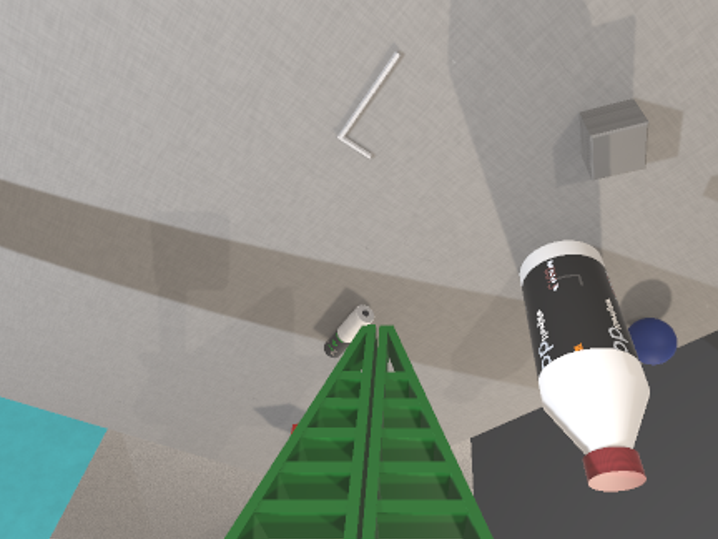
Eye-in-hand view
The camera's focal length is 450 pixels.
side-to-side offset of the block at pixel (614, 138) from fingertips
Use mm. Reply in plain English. About 118 mm right, I think.
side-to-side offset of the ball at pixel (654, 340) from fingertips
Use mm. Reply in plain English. About 205 mm right, I think.
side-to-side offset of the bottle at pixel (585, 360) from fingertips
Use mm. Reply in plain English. About 111 mm right, I think.
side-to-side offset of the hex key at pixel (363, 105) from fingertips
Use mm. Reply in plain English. About 19 mm left, I think.
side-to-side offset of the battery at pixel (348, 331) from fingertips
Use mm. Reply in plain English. About 48 mm left, I think.
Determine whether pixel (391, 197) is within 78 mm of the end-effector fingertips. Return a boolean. false
